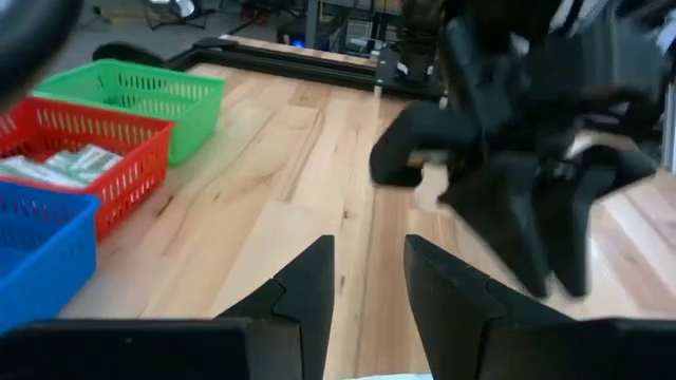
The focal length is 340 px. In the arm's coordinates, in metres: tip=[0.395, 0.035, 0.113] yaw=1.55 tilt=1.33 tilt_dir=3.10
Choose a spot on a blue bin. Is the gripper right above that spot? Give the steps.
Blue bin: at (67, 235)
Spot straight below the gripper: below the picture
Error right in the picture ~ -0.157 m
Error up in the picture ~ 0.062 m
Picture right, in the arm's axes = (cos(yaw), sin(yaw)) = (cos(1.55), sin(1.55)) = (0.021, 1.000)
Picture up, in the arm's axes = (-sin(yaw), cos(yaw)) = (-1.000, 0.021)
Move = error right * picture right + error up * picture up = -0.157 * (0.021, 1.000) + 0.062 * (-1.000, 0.021) = (-0.065, -0.156) m
New position = tip + move = (0.395, 0.035) + (-0.065, -0.156) = (0.330, -0.121) m
Distance to move = sqrt((-0.065)**2 + (-0.156)**2) = 0.169 m
Lined up (within 0.02 m)? 0.169 >= 0.02, so no
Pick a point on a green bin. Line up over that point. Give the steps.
Green bin: at (176, 96)
Spot straight below the gripper: below the picture
Error right in the picture ~ -0.197 m
Error up in the picture ~ 0.313 m
Picture right, in the arm's axes = (cos(yaw), sin(yaw)) = (cos(1.55), sin(1.55)) = (0.021, 1.000)
Picture up, in the arm's axes = (-sin(yaw), cos(yaw)) = (-1.000, 0.021)
Move = error right * picture right + error up * picture up = -0.197 * (0.021, 1.000) + 0.313 * (-1.000, 0.021) = (-0.317, -0.190) m
New position = tip + move = (0.395, 0.035) + (-0.317, -0.190) = (0.078, -0.155) m
Distance to move = sqrt((-0.317)**2 + (-0.190)**2) = 0.370 m
Lined up already (within 0.02 m)? 0.370 >= 0.02, so no
